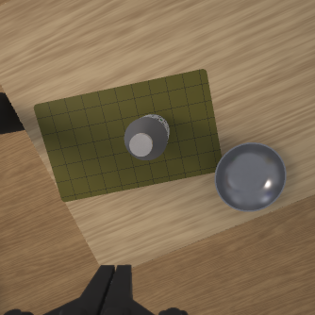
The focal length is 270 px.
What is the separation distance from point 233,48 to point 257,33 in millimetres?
52

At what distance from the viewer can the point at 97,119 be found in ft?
1.834

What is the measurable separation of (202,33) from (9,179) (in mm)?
1320

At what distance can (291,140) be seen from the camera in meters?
0.541

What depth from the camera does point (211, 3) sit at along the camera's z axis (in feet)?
1.648

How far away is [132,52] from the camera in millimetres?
530

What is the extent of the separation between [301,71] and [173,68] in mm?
249

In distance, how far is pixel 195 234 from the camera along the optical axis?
59.5 cm

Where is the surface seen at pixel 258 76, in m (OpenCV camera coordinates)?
(0.198, -0.160, 0.521)

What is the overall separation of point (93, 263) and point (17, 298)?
19.26 inches

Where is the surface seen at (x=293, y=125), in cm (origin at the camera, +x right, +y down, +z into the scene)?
(27.7, -6.6, 53.4)

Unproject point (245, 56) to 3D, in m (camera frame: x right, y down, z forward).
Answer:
(0.171, -0.195, 0.516)

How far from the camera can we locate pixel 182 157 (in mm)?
562

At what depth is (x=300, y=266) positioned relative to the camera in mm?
1457

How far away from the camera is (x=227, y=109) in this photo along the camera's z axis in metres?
0.538

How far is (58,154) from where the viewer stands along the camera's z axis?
579 millimetres
